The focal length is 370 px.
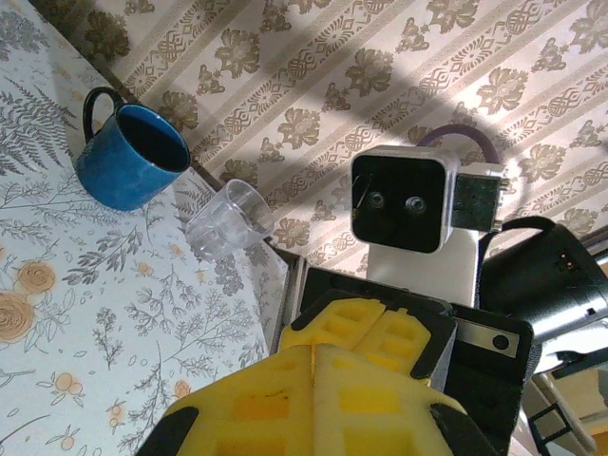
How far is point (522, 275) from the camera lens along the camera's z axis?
216 mm

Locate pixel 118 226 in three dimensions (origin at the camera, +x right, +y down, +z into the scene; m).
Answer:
(-0.203, -0.002, 0.396)

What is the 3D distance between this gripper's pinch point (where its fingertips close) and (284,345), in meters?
0.03

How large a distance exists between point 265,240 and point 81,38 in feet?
1.40

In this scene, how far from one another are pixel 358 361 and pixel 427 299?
0.294 ft

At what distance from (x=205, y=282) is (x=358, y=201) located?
0.34 meters

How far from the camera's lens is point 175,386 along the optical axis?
349 mm

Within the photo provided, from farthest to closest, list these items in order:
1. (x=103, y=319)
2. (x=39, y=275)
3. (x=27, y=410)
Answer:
1. (x=103, y=319)
2. (x=39, y=275)
3. (x=27, y=410)

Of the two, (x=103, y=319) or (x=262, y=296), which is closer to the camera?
(x=103, y=319)

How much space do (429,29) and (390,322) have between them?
50.0 cm

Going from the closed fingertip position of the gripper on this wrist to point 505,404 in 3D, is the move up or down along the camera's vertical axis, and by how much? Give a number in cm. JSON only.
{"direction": "down", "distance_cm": 3.5}

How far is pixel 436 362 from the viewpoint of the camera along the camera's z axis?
0.12m

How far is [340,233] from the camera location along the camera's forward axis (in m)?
0.68

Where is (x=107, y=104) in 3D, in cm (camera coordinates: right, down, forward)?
(-26.6, -16.5, 48.9)

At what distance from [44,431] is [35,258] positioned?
0.446 feet

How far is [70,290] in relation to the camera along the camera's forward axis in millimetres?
317

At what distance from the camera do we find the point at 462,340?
0.523ft

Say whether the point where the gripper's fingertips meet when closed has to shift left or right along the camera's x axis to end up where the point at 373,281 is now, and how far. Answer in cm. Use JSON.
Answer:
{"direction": "right", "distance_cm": 3.0}

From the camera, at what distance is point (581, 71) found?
1.708ft

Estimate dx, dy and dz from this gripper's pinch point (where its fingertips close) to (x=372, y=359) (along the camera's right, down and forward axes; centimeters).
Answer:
(1.9, 0.8, 2.5)

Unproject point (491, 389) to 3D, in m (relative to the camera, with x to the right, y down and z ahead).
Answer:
(0.075, 0.066, 0.150)

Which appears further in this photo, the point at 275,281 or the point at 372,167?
the point at 275,281

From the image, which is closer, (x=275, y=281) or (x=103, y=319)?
(x=103, y=319)

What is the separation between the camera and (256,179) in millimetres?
635

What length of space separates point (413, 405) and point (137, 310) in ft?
1.16

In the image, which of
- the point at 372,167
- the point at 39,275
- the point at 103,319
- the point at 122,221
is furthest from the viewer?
the point at 122,221

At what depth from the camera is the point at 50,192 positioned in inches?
13.90
